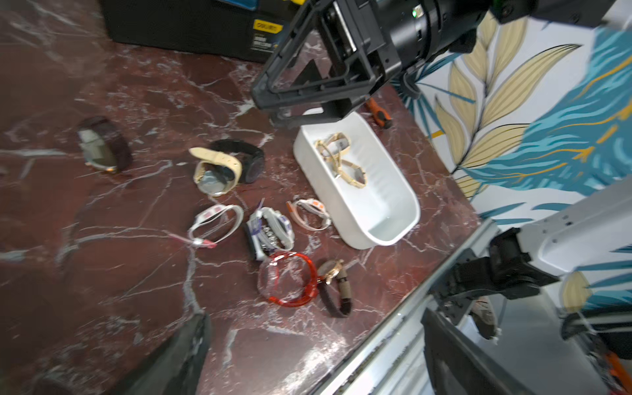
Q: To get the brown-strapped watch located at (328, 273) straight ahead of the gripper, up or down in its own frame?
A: Down.
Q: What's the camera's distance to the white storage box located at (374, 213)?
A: Approximately 43.0 cm.
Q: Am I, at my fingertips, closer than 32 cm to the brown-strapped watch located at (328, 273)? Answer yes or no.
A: Yes.
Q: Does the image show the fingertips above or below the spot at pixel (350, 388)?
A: Above.
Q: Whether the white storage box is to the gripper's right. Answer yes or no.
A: Yes.
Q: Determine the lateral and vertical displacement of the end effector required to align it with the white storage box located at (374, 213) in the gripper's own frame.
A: Right by 11.4 cm, then down by 13.3 cm.
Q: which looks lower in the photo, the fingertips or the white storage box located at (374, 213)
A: The fingertips.
